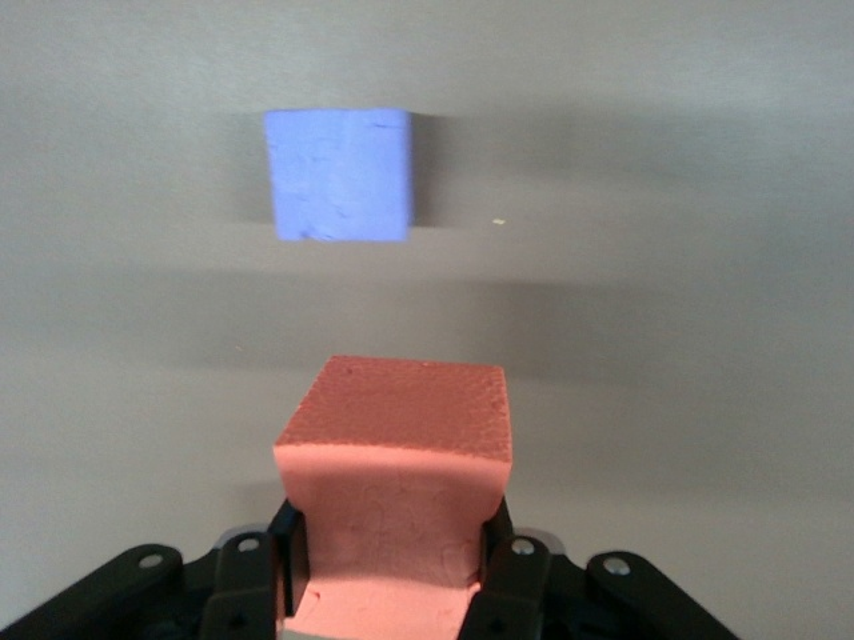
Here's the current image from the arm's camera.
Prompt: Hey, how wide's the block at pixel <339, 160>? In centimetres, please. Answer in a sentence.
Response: The width across the block at pixel <339, 160> works out to 6.2 centimetres.

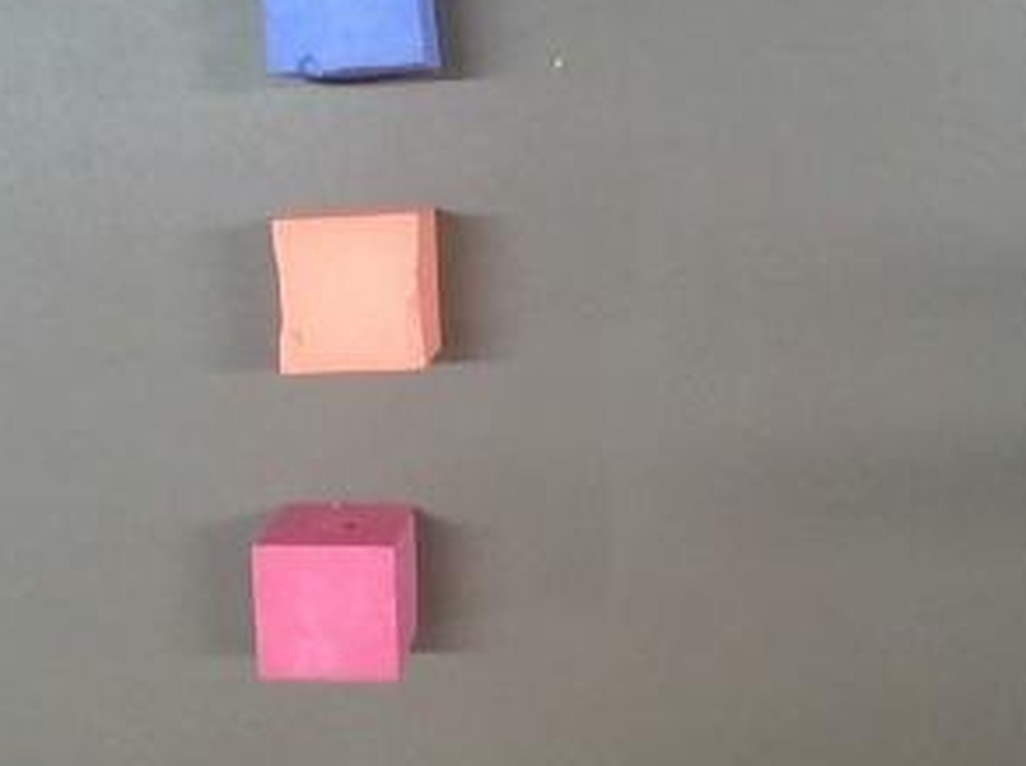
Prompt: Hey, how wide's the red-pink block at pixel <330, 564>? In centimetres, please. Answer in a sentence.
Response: The width across the red-pink block at pixel <330, 564> works out to 6.5 centimetres.

